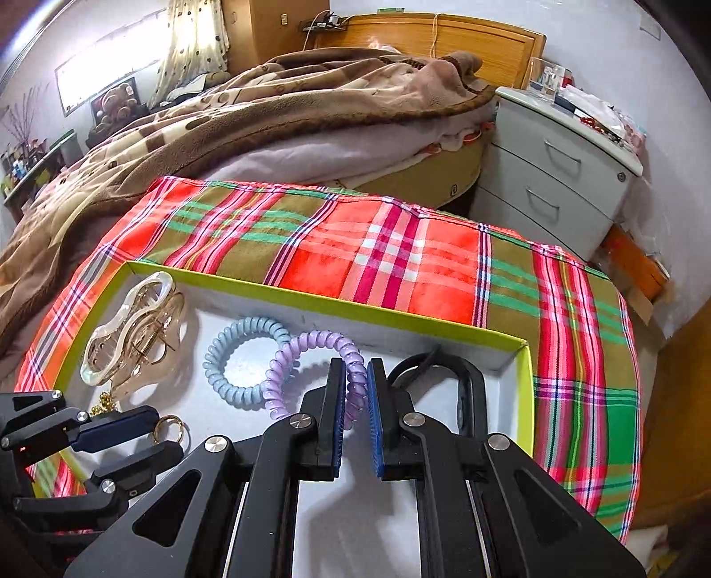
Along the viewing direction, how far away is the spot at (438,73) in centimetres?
49.2 cm.

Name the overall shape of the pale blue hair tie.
A ring

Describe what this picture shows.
Black gripper jaws are positioned over a shallow box of hair accessories on a plaid cloth, with a bed and a chest of drawers behind.

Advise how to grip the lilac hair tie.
Pinch its coiled band gently

